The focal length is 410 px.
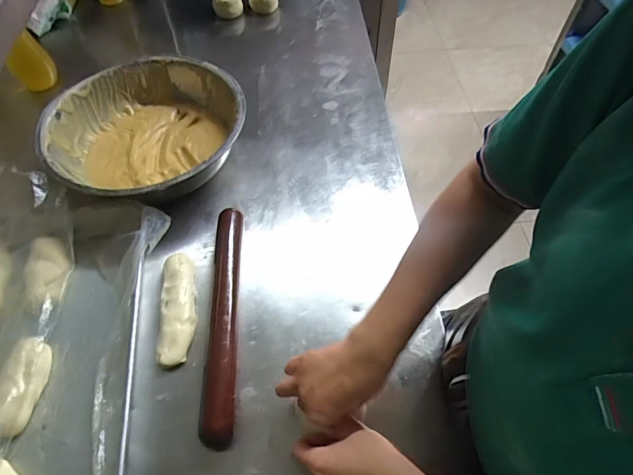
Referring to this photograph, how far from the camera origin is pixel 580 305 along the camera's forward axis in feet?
0.726

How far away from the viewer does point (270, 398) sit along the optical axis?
51.3 centimetres

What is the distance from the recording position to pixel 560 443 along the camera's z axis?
24.0cm

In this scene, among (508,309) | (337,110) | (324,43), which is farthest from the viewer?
(324,43)

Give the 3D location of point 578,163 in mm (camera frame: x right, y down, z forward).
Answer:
(159, -45, 250)

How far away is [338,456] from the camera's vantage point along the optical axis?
1.341 feet

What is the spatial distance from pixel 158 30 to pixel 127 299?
942mm

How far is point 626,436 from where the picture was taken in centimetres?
19.6

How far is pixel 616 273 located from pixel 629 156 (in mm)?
61

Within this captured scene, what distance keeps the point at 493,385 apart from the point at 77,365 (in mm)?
502

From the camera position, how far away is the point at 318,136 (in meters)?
0.765

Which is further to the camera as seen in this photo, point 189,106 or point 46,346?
point 189,106

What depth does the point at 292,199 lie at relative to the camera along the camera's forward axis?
69.2 centimetres

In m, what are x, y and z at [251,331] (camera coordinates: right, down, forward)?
(-0.089, 0.129, 0.564)

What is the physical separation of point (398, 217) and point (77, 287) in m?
0.523

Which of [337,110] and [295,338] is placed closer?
[295,338]

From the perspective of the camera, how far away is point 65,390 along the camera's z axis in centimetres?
52.1

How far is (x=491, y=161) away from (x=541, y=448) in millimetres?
219

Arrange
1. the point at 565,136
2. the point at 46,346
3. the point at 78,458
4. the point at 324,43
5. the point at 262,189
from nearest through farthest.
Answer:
the point at 565,136 < the point at 78,458 < the point at 46,346 < the point at 262,189 < the point at 324,43

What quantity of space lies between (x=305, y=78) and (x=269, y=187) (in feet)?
0.951

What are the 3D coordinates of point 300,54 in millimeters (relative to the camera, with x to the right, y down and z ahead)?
(-34, -399, 898)

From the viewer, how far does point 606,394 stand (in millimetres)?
205
